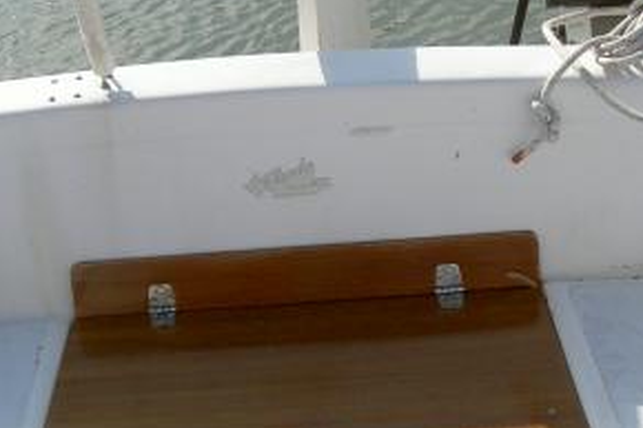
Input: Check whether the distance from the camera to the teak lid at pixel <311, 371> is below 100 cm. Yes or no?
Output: no
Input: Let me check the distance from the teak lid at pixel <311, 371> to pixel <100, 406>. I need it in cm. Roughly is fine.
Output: The teak lid at pixel <311, 371> and pixel <100, 406> are 24 cm apart.
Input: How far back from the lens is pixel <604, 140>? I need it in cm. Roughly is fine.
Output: Relative to the camera, pixel <604, 140> sits at a depth of 192 cm.
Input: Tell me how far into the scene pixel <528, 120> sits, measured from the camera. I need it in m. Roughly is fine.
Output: The z-distance from the camera to pixel <528, 120> is 1.90 m.
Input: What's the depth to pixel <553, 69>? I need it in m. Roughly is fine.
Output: From the lens, pixel <553, 69> is about 1.89 m away.
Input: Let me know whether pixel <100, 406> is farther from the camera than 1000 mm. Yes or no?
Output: yes
